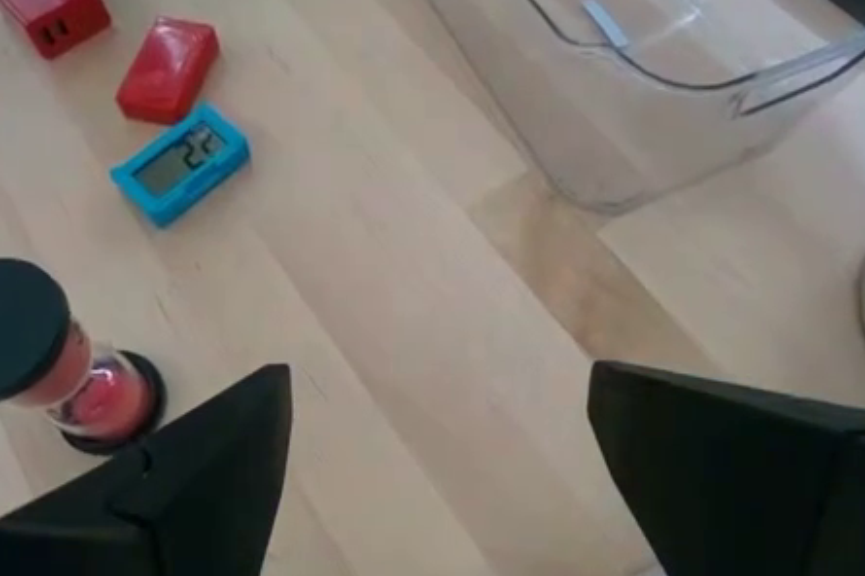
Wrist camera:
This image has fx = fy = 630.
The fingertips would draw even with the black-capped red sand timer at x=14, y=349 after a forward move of 0.073 m.
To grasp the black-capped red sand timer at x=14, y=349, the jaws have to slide left.
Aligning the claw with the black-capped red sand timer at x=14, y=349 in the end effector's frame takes 0.123 m left and 0.029 m down.
